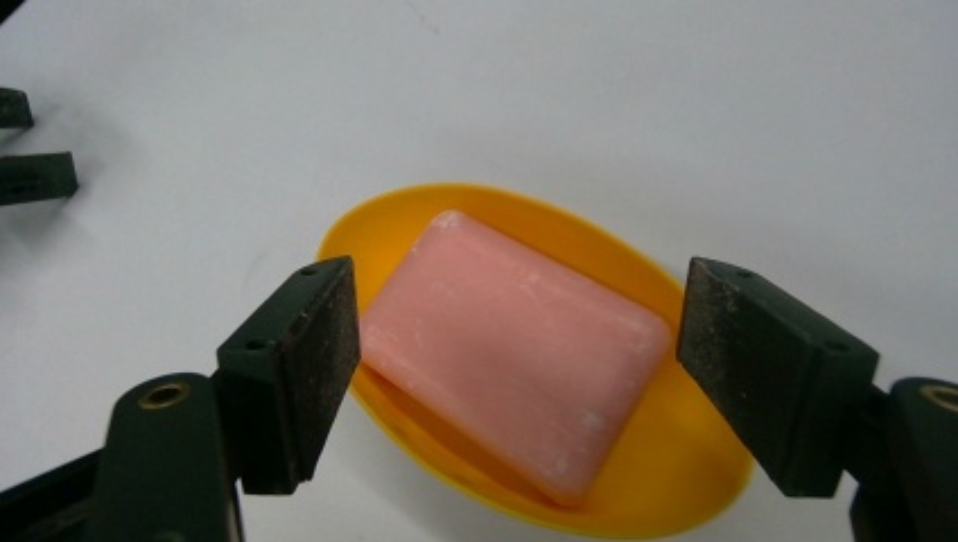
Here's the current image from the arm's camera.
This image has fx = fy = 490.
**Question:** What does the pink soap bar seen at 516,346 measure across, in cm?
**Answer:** 4.9

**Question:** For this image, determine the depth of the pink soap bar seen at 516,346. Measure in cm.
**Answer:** 12.5

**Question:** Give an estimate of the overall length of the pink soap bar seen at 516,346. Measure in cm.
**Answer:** 7.2

